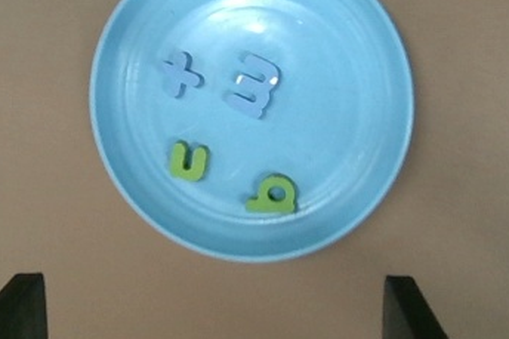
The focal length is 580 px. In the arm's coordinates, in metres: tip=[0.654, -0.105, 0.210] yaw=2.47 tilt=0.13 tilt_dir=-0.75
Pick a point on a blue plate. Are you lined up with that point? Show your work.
Blue plate: pixel (364, 40)
Spot straight below the gripper: (278, 160)
Offset right in the image: about 0.056 m
Offset up in the image: about 0.076 m
Image right, in the arm's axes = (cos(yaw), sin(yaw)) = (cos(2.47), sin(2.47)) = (-0.783, 0.622)
Image up, in the arm's axes = (-sin(yaw), cos(yaw)) = (-0.622, -0.783)
Move = offset right * image right + offset up * image up = 0.056 * (-0.783, 0.622) + 0.076 * (-0.622, -0.783) = (-0.091, -0.025) m
Goal = tip + move = (0.654, -0.105) + (-0.091, -0.025) = (0.563, -0.130) m
Length of the move = sqrt((-0.091)^2 + (-0.025)^2) = 0.094 m
Lined up (within 0.02 m)? 0.094 >= 0.02, so no
